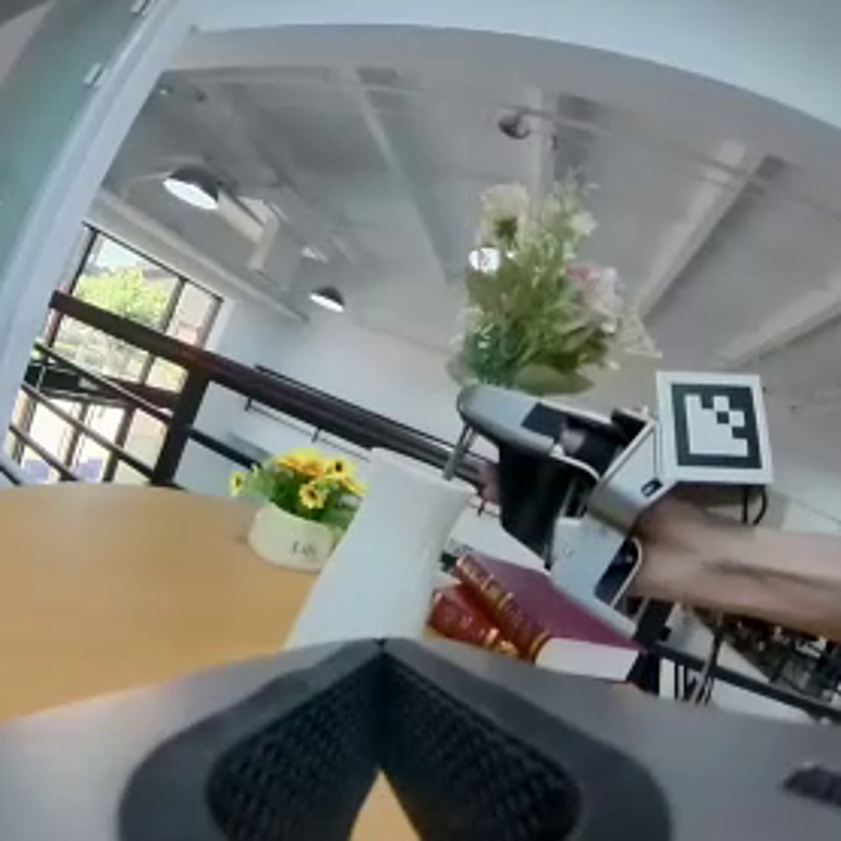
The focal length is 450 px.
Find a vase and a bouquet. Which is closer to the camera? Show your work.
Vase: pixel (376, 588), depth ≈ 28.0 cm
Bouquet: pixel (316, 485), depth ≈ 59.6 cm
Comparison: 28.0 < 59.6
Answer: vase
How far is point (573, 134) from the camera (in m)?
3.020
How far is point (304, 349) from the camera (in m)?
6.496
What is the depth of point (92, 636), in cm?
31.2
